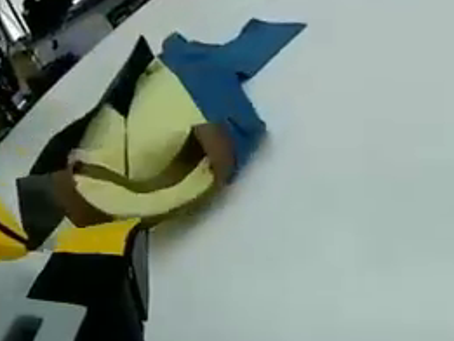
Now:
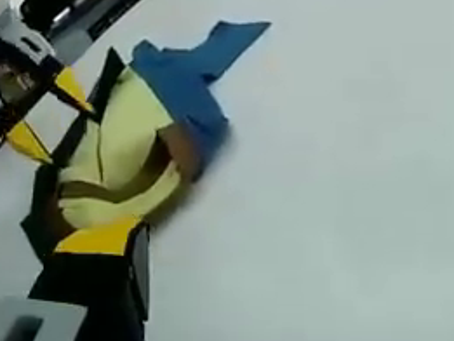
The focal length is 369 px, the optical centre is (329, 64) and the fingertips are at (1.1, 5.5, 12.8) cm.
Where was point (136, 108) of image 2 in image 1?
[167, 102]
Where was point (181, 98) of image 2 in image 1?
[214, 95]
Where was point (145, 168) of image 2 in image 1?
[175, 163]
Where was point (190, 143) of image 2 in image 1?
[226, 143]
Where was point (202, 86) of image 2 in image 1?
[236, 84]
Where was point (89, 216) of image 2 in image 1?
[114, 202]
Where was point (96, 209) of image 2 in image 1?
[119, 196]
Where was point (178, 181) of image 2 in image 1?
[211, 181]
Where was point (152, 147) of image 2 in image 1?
[184, 142]
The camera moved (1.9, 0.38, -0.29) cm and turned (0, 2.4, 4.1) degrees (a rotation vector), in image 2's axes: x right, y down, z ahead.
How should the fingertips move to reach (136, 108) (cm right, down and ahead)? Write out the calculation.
Same point in image 1: (167, 102)
Lens distortion: too large to triangulate
Depth ~ 29.0 cm
Right of the camera ~ -16.9 cm
Down from the camera ~ 3.9 cm
From the fingertips = (right, down, depth) - fingertips = (-16.9, 3.9, 29.0) - (1.1, 5.5, 12.8) = (-18.0, -1.6, 16.2) cm
Is that point where the fingertips would close? no
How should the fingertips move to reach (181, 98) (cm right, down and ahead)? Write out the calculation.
Same point in image 1: (214, 95)
Lens distortion: too large to triangulate
Depth ~ 30.9 cm
Right of the camera ~ -13.1 cm
Down from the camera ~ 3.0 cm
From the fingertips = (right, down, depth) - fingertips = (-13.1, 3.0, 30.9) - (1.1, 5.5, 12.8) = (-14.2, -2.5, 18.1) cm
Is that point where the fingertips would close? no
